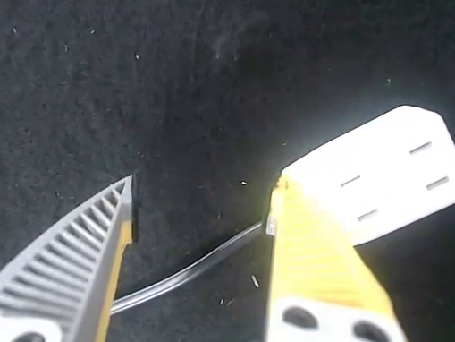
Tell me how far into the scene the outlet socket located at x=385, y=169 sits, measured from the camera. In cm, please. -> 12
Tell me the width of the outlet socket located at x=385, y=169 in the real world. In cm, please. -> 4
